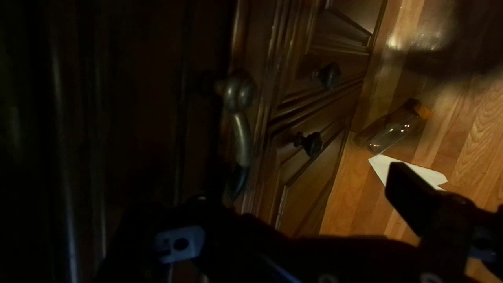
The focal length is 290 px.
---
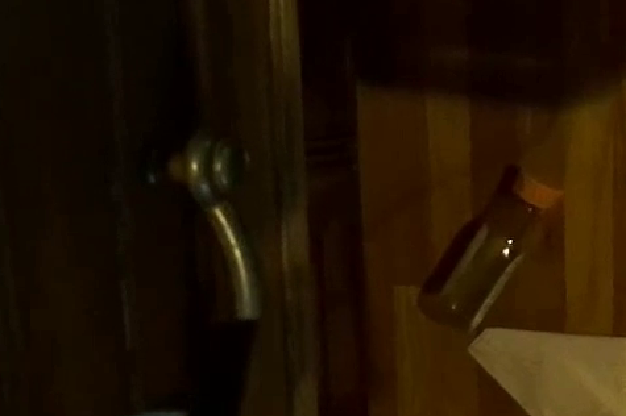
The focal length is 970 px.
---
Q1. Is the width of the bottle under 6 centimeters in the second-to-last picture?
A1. no

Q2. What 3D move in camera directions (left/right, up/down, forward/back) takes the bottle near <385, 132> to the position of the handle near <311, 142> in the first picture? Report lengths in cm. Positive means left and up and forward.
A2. (32.1, -3.0, -52.6)

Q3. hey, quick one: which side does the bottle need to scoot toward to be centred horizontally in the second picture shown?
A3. left

